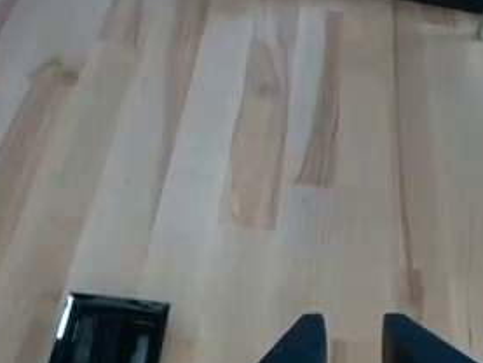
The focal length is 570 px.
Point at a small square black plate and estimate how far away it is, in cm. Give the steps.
Location: (103, 362)
Edges: (56, 340), (162, 352)
Apparent size = √((162 − 56)² + (352 − 340)²) = 107 px
Actual size ≈ 6.2 cm
Distance from the camera = focal length × actual size / apparent size = 570 × 6.2 / 107 = 33.0 cm
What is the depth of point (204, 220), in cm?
41.4
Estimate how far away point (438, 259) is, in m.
0.43
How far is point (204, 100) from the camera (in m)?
0.48
